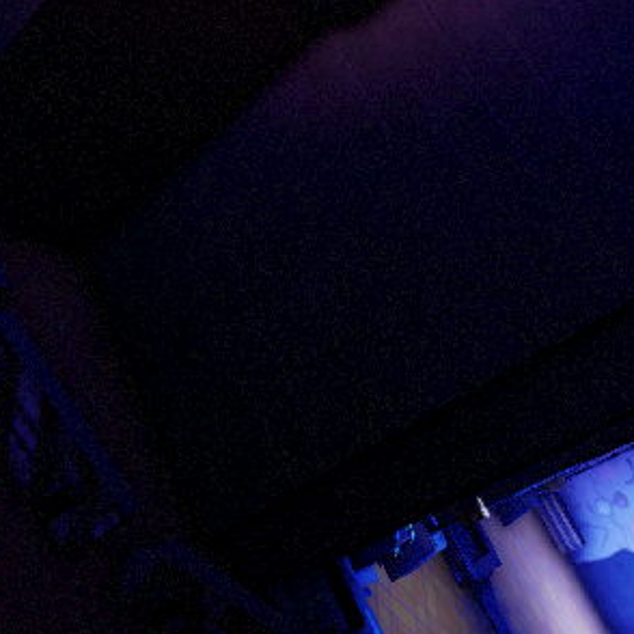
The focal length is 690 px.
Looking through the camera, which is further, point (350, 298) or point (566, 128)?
point (350, 298)

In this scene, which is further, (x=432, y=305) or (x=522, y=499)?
(x=522, y=499)

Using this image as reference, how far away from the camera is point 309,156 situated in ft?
28.9

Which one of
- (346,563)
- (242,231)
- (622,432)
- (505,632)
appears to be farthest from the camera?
(505,632)

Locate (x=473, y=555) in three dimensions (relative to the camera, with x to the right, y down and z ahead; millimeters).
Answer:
(3748, 5899, 16629)

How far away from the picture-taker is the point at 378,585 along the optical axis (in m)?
12.1

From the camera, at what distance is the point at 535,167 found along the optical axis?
7564 millimetres

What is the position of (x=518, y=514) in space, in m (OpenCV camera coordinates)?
(5.98, 6.08, 20.88)

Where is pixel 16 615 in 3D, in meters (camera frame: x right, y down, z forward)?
(-2.81, 2.79, 5.86)

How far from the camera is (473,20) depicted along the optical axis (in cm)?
814

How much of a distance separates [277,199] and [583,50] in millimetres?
3595

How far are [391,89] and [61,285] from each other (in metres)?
4.98

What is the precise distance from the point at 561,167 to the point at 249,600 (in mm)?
5624

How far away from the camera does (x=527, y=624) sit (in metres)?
17.6

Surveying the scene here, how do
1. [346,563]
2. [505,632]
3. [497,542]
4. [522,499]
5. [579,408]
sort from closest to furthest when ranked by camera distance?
[579,408] → [346,563] → [505,632] → [497,542] → [522,499]

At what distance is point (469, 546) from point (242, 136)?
11.8 m

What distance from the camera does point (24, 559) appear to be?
630cm

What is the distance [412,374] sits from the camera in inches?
306

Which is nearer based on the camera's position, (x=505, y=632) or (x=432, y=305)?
(x=432, y=305)

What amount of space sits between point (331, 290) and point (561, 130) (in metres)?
2.87

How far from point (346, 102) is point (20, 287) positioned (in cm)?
465

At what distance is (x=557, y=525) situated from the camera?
82.4ft

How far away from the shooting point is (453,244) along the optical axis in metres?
7.81
